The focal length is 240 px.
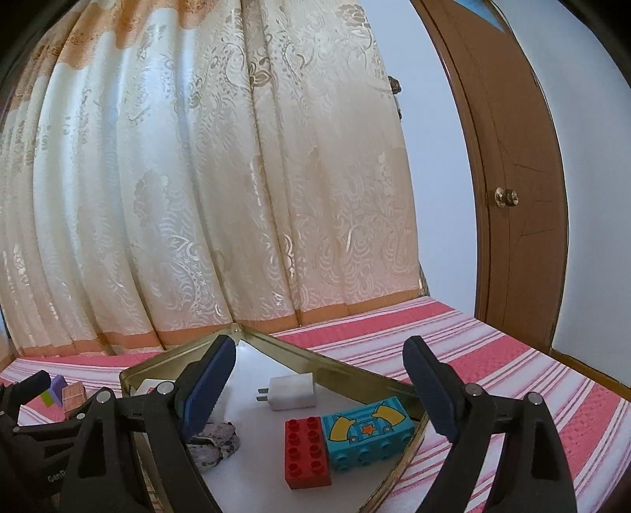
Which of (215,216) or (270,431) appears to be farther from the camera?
(215,216)

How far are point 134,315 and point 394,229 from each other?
0.49 meters

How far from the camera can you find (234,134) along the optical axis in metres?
0.31

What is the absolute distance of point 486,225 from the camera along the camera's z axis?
1.832 ft

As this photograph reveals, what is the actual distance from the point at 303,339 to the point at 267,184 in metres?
0.25

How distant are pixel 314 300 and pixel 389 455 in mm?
293

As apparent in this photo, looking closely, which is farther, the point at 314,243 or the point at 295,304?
the point at 295,304

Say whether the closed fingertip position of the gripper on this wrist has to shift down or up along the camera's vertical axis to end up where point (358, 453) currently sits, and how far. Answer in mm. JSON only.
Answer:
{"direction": "down", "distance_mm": 90}

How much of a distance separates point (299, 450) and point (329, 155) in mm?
375

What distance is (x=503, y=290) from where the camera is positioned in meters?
0.62

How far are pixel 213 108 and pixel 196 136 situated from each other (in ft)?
0.20

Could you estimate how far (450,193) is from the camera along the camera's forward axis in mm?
514

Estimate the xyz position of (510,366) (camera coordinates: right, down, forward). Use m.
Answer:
(0.237, 0.116, 0.211)

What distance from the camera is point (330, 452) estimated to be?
0.13 metres

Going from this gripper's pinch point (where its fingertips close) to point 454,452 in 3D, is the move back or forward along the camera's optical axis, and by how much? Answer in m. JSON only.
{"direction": "back", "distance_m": 0.085}

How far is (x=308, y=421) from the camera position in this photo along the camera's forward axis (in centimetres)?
17.8

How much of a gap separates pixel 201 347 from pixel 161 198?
0.769 feet

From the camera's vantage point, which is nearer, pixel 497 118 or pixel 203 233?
pixel 203 233

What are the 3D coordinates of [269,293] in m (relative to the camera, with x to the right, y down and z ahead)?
(-0.080, 0.035, 0.395)

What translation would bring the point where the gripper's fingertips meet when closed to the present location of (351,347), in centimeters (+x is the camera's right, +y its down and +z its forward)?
(4.8, 7.3, 21.1)

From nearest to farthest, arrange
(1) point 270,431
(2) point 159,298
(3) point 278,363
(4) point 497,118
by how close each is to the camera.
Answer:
(1) point 270,431
(3) point 278,363
(2) point 159,298
(4) point 497,118

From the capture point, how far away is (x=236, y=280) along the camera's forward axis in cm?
39.1

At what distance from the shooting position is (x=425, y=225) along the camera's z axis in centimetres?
51.8

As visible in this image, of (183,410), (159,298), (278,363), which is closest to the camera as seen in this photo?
(183,410)

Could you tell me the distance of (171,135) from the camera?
284mm

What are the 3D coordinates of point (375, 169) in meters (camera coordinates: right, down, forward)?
(0.095, -0.170, 0.368)

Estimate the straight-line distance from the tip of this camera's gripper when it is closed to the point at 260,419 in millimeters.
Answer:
149
